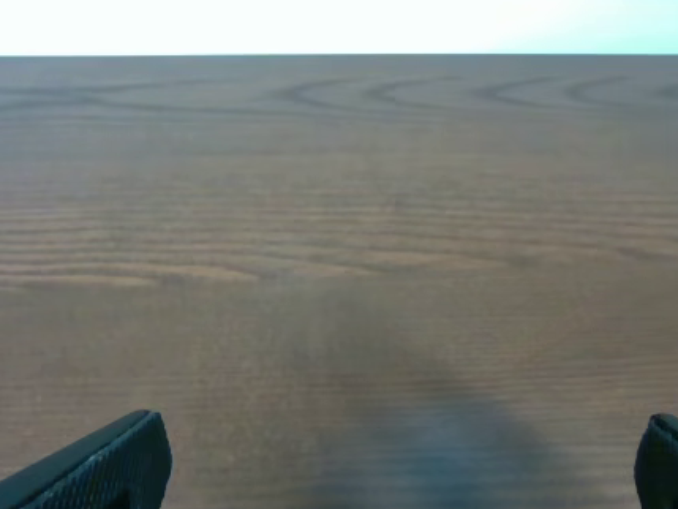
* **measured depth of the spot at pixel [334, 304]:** 12.2 inches
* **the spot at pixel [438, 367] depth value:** 10.7 inches
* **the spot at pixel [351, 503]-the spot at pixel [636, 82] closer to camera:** the spot at pixel [351, 503]
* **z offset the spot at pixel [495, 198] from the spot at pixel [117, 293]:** 2.2 inches
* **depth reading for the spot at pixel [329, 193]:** 15.4 inches
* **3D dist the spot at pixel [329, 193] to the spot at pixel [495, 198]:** 5.0 inches
